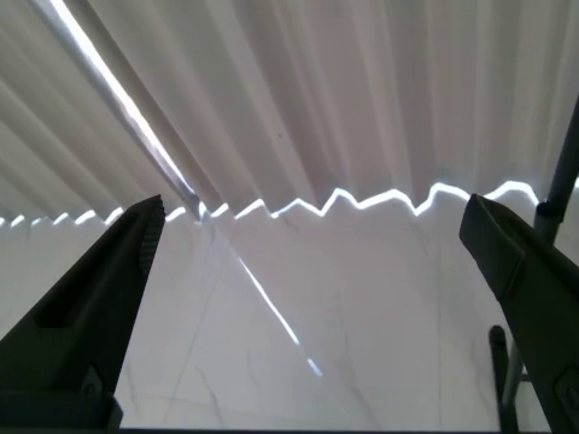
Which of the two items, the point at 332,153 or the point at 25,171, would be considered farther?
the point at 25,171

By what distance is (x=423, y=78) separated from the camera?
1.038 meters

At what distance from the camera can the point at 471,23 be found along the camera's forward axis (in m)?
0.906

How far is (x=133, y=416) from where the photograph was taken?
117.0 cm

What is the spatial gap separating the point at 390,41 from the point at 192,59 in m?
0.520

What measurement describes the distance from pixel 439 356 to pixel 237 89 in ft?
3.010

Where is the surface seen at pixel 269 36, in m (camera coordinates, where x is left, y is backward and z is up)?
(0.051, -0.980, 0.453)

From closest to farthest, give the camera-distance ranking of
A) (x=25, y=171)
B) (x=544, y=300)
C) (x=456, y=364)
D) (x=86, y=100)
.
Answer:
(x=544, y=300) → (x=456, y=364) → (x=86, y=100) → (x=25, y=171)

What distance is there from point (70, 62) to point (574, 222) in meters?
1.558

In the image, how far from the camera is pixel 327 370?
1093 mm

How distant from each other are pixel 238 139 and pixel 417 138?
560mm

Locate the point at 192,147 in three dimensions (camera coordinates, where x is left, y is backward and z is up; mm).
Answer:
(335, -1340, 238)

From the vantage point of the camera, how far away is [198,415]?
1116 mm

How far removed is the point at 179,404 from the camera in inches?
45.39

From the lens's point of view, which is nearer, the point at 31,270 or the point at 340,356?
the point at 340,356

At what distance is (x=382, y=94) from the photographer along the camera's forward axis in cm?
105.9

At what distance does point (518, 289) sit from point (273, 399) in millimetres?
1001

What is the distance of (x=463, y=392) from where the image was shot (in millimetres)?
964

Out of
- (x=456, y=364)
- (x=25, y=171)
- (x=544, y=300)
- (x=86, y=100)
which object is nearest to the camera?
(x=544, y=300)

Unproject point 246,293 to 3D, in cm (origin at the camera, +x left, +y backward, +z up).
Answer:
(14.6, -131.9, -25.9)

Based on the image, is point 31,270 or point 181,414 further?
point 31,270

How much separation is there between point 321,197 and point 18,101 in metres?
1.097

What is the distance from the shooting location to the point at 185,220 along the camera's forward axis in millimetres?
1608
